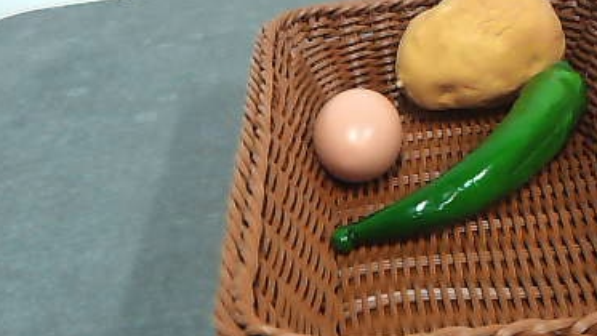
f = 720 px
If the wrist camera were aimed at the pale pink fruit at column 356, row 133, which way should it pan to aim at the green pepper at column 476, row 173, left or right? right
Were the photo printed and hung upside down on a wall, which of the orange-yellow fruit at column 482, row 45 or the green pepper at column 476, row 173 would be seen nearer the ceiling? the green pepper
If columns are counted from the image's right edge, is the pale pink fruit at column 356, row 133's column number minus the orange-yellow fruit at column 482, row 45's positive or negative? positive
